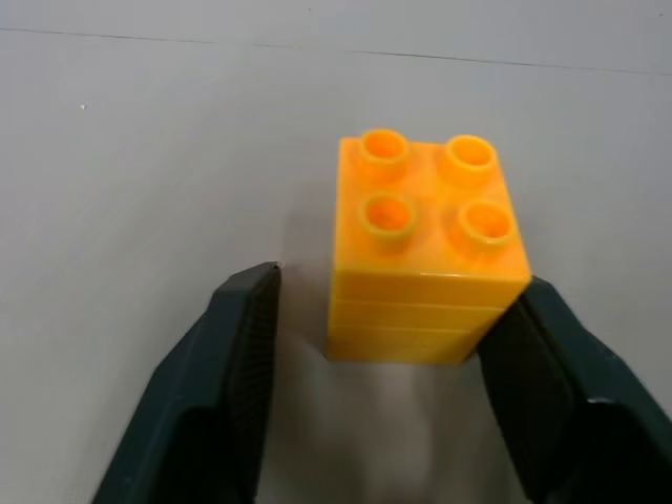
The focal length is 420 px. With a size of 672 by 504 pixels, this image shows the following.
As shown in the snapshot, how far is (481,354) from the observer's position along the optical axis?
0.287 feet

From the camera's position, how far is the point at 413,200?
0.075 meters

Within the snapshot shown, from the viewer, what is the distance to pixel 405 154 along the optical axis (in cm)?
7.7

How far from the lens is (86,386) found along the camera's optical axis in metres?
0.090

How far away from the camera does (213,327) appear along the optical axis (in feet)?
0.220

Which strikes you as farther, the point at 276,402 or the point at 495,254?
the point at 276,402

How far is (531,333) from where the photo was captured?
70 millimetres

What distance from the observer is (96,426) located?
85 mm

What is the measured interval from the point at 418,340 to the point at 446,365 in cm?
1.8

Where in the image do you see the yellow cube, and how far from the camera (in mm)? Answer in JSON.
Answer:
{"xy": [425, 252], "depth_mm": 68}

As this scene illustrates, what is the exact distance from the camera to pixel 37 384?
90 millimetres

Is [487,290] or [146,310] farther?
[146,310]

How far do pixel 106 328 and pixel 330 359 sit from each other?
54mm

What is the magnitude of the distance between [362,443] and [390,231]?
0.048m

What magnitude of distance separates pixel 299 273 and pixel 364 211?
0.140ft

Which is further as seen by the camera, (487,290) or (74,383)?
(74,383)

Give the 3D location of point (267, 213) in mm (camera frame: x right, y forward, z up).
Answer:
(-19, 118, 11)

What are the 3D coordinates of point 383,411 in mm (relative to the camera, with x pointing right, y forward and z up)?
(10, 90, -34)
